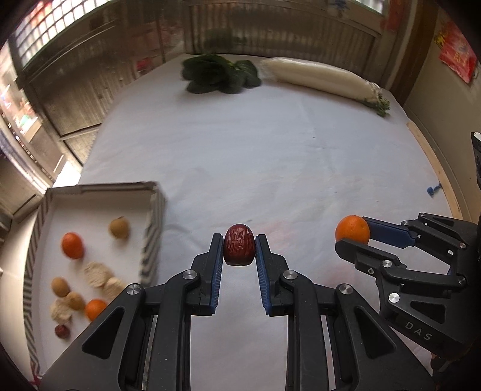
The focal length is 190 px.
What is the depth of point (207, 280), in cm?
7.8
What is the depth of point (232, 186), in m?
0.220
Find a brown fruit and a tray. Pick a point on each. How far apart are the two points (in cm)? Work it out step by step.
Brown fruit: pixel (239, 243), depth ≈ 11.1 cm
Tray: pixel (84, 209), depth ≈ 19.5 cm
Offset across the image ≈ 21.9 cm
Depth offset = 19.5 − 11.1 = 8.4 cm
Distance = √(offset across the image² + depth offset²) = √(21.9² + 8.4²) = 23.5 cm
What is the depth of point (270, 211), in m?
0.204
